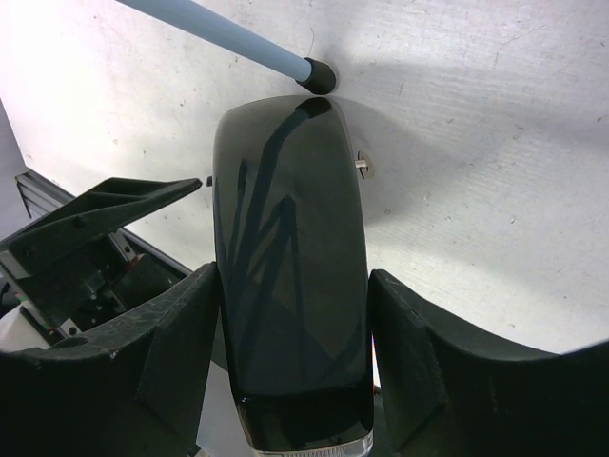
1. So how far away from us is pixel column 311, row 417 in this picture, in centimeters?
11.5
2. Let me know whether pixel column 16, row 429 is farther from the camera than 9 cm. Answer yes or no.
No.
3. For this image, is pixel column 481, row 291 less than 10 cm away from the camera? Answer yes or no.
No.
4. What distance is pixel column 348, row 319 from the camera at, in centimeters?
12.0
5. So how far away from us is pixel column 406, row 219 in this picture, in centimeters?
26.8
6. What depth does the camera see pixel column 413, row 50 at, in centimeters?
21.5
